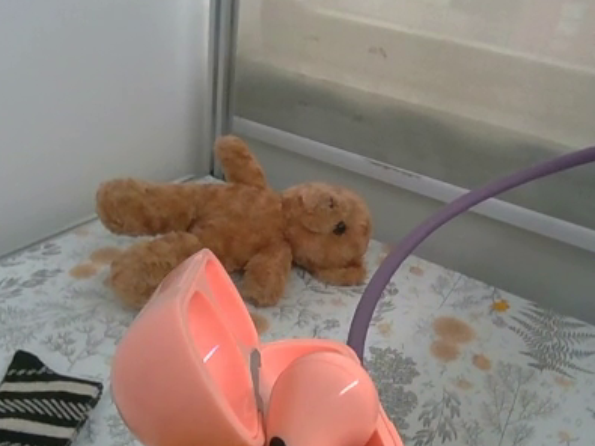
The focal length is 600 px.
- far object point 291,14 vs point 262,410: point 291,14
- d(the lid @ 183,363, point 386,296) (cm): 62.7
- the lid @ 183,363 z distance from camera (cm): 6.6
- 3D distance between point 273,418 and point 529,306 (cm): 68.1
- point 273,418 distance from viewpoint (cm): 7.6
